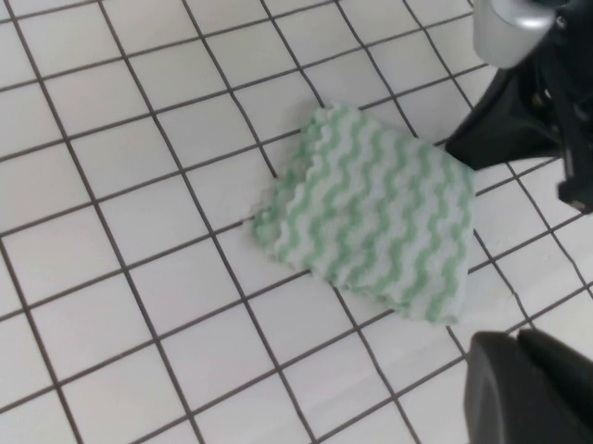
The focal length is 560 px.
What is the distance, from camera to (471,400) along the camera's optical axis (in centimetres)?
11.1

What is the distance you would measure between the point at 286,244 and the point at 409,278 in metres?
0.072

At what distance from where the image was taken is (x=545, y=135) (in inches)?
10.70

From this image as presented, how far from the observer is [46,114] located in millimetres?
307

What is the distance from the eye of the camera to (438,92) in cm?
36.7

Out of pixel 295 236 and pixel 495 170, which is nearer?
pixel 295 236

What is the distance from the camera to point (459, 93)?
36.9 centimetres

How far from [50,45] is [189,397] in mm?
213

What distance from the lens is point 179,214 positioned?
30.2 centimetres

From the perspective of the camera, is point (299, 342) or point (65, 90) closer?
point (299, 342)

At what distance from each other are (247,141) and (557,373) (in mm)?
256

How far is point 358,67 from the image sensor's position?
1.185 feet

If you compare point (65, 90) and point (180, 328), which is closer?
point (180, 328)

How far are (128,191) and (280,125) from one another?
0.097m

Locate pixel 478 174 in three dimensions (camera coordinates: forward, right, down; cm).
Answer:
(34.9, 11.5, -3.5)

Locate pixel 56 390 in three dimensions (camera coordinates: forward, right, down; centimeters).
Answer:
(26.1, -10.9, 7.4)

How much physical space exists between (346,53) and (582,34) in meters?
0.158

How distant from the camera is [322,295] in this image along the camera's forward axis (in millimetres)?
302

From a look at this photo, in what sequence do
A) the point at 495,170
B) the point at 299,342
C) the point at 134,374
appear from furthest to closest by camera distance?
the point at 495,170 → the point at 299,342 → the point at 134,374

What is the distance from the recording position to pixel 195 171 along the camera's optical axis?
313mm

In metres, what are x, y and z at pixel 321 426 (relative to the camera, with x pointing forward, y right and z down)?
(0.278, 0.014, 0.097)

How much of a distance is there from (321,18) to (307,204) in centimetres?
13.6

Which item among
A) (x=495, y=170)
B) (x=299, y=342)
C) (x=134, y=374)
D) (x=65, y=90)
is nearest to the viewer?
(x=134, y=374)
